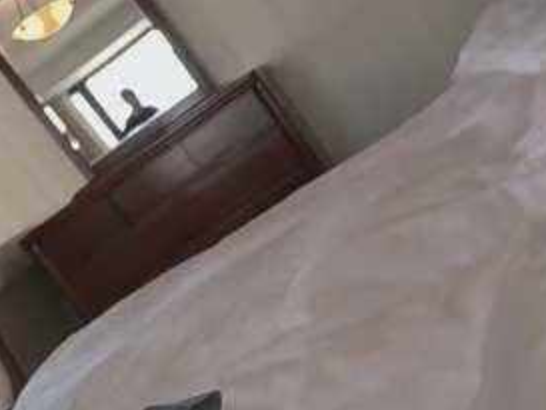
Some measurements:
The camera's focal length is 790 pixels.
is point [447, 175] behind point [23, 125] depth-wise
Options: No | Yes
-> No
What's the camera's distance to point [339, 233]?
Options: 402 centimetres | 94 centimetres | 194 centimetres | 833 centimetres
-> 94 centimetres
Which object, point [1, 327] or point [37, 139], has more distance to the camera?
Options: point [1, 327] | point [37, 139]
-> point [37, 139]
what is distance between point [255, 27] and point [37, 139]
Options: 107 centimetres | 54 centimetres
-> 107 centimetres
